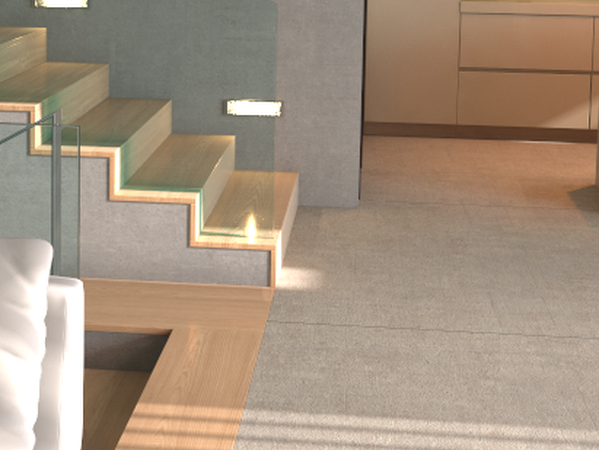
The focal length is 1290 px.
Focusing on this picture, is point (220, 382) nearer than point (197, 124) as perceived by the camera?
Yes

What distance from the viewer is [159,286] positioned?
202 inches

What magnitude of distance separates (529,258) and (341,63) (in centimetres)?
138

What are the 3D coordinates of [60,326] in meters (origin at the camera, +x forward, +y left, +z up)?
(2.51, 0.46, -0.19)

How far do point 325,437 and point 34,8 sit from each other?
223 cm

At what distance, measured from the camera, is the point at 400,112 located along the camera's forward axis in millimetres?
8435

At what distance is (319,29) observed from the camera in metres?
6.31

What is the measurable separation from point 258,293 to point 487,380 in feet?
3.72

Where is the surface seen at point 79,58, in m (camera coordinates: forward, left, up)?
(5.07, 0.88, 0.66)

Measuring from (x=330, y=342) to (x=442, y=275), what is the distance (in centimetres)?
98

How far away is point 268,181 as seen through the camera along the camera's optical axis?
5.14 meters

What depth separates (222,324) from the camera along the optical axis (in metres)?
4.71

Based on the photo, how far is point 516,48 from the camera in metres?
8.29

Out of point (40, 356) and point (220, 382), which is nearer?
point (40, 356)

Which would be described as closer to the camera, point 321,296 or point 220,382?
point 220,382

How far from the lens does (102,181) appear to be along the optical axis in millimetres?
5098

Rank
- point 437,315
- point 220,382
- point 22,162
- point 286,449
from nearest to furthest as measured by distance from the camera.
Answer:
point 22,162
point 286,449
point 220,382
point 437,315

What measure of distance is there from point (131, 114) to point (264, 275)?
828mm

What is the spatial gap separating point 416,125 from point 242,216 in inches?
139

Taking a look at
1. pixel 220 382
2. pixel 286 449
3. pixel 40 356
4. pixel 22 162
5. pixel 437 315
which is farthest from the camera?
pixel 437 315

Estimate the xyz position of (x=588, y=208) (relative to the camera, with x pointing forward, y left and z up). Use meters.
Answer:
(6.63, -1.45, 0.09)

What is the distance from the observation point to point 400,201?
6670mm

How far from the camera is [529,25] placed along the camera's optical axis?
825 centimetres
